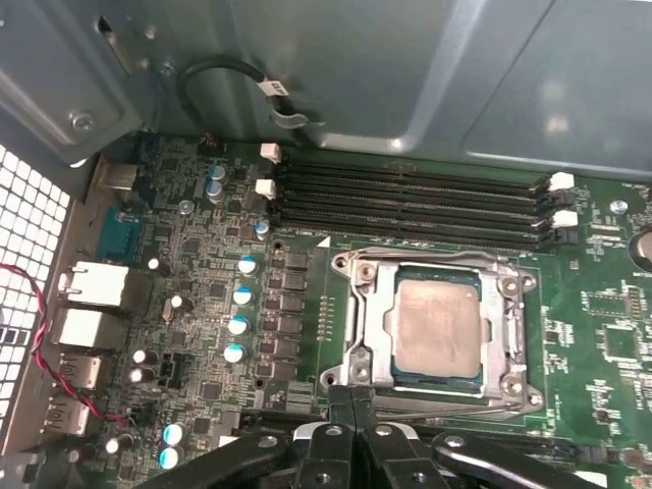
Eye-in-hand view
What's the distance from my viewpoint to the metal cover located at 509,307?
Roughly 19 centimetres.
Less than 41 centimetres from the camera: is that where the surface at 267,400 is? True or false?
True.
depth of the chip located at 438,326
Roughly 19 centimetres.
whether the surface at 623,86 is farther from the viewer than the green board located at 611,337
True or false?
False.
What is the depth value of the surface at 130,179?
Roughly 18 centimetres.
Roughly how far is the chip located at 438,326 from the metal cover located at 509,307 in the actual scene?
Roughly 4 centimetres.
